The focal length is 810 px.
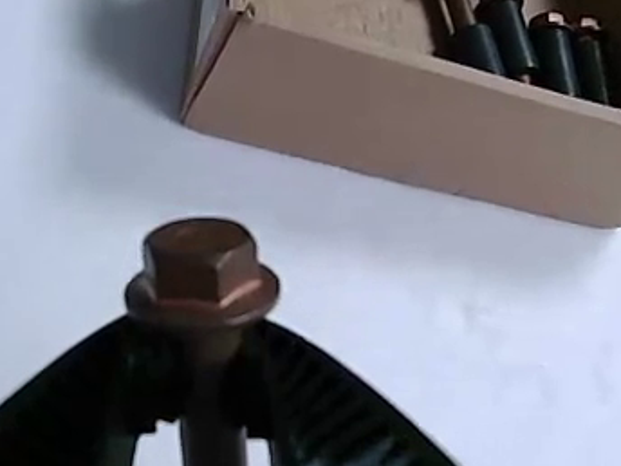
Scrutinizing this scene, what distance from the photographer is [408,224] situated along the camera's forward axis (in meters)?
0.30

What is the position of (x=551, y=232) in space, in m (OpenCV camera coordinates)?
(0.093, -0.001, 0.325)

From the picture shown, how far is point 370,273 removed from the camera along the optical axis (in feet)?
0.93

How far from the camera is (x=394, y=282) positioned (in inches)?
11.30

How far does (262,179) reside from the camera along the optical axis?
28.4cm

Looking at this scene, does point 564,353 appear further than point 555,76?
No

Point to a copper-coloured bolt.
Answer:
(203, 271)

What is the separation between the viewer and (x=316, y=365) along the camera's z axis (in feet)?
0.38

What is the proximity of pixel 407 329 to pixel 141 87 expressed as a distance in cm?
12.4

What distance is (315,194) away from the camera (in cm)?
29.0

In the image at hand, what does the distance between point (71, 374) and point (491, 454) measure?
0.639 ft

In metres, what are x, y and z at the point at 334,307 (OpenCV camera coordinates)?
(0.008, 0.025, 0.273)

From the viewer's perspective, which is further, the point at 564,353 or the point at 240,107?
the point at 564,353

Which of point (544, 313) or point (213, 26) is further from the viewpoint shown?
point (544, 313)

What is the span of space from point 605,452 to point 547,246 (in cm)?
7.6

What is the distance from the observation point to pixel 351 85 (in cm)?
25.3

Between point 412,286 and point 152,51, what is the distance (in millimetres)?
125

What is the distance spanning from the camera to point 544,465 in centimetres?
28.0
